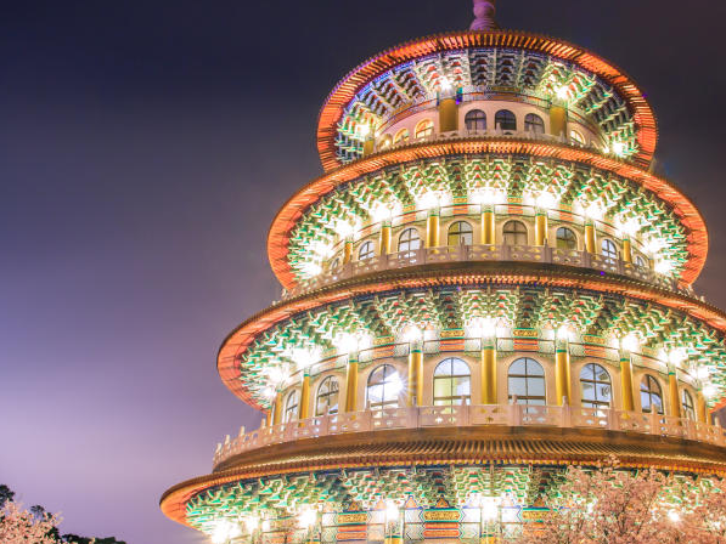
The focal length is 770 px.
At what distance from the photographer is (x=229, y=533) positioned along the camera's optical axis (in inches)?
1103

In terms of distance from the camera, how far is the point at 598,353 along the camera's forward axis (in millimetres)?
26160

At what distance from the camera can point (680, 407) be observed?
88.8 feet

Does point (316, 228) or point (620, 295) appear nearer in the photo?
point (620, 295)

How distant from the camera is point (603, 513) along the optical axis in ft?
51.2

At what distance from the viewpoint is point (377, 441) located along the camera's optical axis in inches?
899

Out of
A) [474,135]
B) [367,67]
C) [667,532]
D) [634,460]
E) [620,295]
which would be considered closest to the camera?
[667,532]

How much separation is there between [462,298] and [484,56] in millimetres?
12963

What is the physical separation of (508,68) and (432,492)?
1986 centimetres

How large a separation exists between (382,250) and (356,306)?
4751 millimetres

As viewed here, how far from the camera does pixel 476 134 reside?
30.1 meters

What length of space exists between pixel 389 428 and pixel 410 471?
6.79ft

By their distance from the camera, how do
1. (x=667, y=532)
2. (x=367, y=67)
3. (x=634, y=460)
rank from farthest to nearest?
(x=367, y=67) > (x=634, y=460) > (x=667, y=532)

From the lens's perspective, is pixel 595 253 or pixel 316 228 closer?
pixel 595 253

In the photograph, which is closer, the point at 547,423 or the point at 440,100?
the point at 547,423

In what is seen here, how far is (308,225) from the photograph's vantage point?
111ft

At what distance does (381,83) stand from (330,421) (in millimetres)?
17590

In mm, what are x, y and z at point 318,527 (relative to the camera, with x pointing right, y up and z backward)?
(-1340, -8107, -24554)

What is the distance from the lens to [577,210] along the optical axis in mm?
30233

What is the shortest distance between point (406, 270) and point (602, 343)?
24.3 feet

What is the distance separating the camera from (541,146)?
2879 cm

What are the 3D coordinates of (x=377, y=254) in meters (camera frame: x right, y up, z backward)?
(0.70, 0.70, -30.85)

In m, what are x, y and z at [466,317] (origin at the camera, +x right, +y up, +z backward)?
(3.65, -1.56, -26.46)
